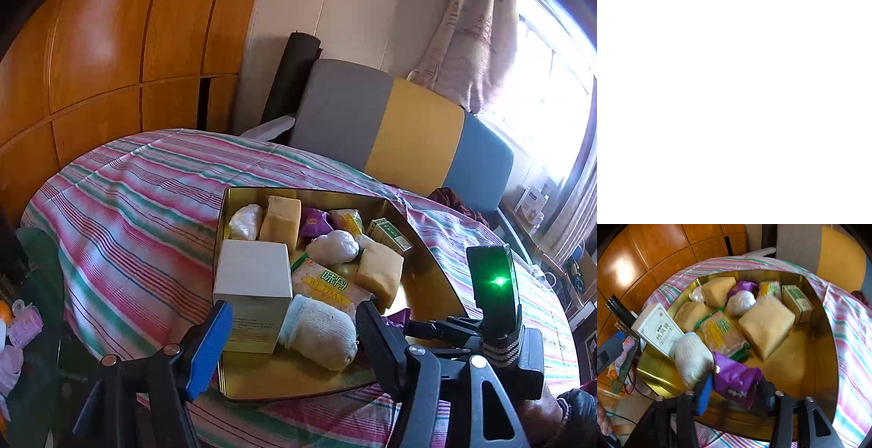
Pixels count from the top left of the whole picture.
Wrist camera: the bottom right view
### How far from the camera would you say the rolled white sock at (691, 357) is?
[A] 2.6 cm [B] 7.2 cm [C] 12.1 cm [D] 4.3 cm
C

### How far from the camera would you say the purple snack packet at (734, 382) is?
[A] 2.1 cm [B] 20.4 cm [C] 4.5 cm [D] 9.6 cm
D

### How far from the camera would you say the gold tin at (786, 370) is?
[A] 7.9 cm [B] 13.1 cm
B

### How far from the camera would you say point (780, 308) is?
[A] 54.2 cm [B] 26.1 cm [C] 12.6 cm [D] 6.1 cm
C

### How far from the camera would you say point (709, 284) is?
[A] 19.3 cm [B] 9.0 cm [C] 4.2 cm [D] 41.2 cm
A

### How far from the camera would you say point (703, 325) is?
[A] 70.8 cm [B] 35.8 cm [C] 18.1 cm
C

